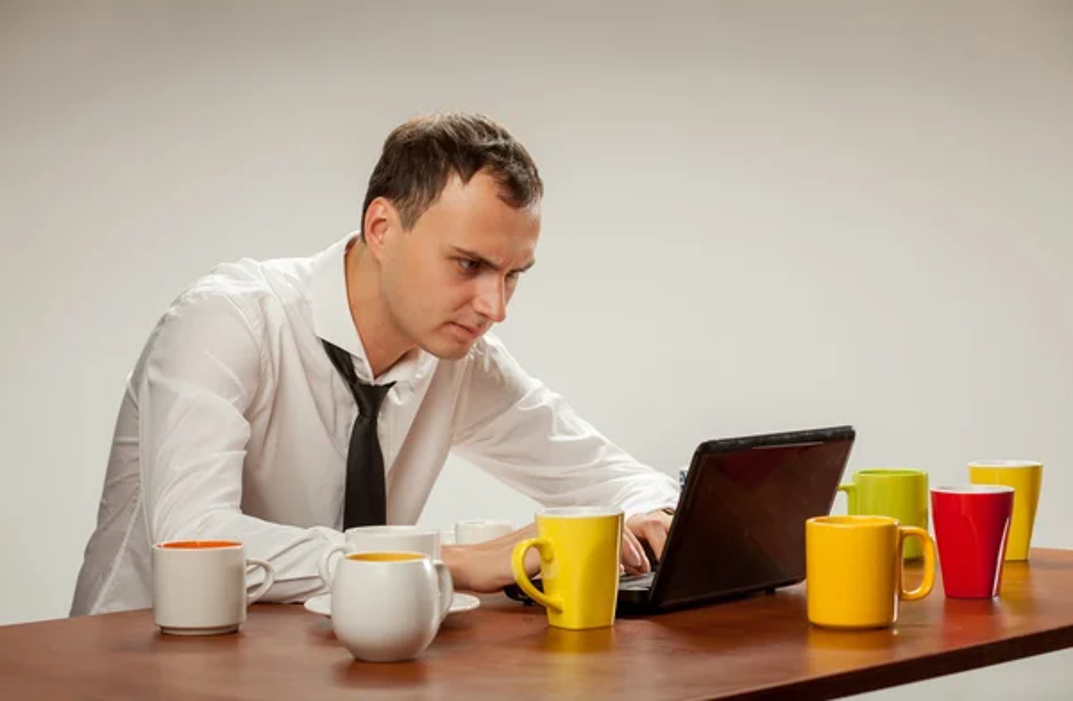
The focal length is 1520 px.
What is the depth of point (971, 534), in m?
1.654
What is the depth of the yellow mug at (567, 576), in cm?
151.6
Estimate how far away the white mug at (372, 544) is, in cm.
154.0
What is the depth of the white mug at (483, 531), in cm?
190.6
